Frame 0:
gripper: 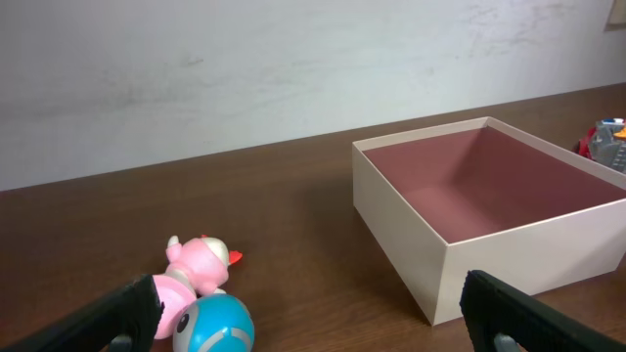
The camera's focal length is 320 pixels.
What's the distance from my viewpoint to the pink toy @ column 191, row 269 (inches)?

12 inches

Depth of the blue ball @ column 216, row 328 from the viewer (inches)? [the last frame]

9 inches

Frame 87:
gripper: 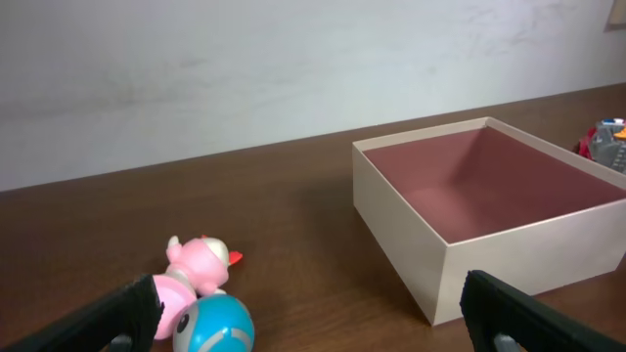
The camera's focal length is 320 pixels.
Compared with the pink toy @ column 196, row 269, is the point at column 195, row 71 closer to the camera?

no

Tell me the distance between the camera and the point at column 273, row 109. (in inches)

24 inches

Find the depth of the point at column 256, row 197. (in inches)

19 inches

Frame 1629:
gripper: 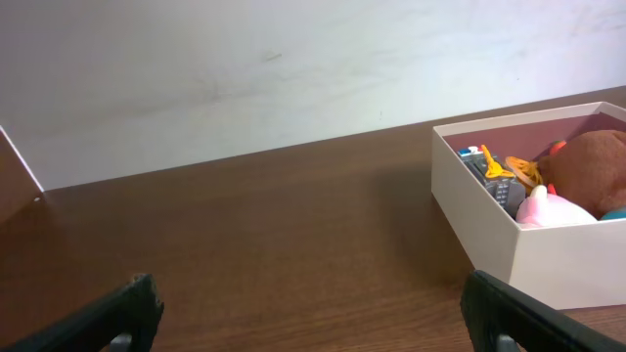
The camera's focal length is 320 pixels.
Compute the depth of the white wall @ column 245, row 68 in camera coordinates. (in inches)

22 inches

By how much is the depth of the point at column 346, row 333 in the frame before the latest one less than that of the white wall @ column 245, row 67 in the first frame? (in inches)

11 inches

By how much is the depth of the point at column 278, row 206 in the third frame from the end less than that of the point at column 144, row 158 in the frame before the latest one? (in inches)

6 inches

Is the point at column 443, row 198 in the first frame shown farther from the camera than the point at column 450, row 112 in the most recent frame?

no

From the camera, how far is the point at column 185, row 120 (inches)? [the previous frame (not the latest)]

23 inches

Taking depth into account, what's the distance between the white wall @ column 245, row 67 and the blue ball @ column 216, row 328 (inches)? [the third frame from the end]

18 inches

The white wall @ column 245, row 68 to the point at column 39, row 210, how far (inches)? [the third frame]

18 inches

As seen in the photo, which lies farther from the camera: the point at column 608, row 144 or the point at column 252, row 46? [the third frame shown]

the point at column 252, row 46

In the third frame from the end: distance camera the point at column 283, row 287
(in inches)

13 inches

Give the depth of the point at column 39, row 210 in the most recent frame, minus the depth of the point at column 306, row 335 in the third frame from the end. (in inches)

12 inches

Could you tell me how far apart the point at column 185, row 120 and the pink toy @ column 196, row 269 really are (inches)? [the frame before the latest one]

14 inches

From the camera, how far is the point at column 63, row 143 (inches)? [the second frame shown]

22 inches

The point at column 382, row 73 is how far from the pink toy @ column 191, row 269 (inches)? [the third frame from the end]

20 inches

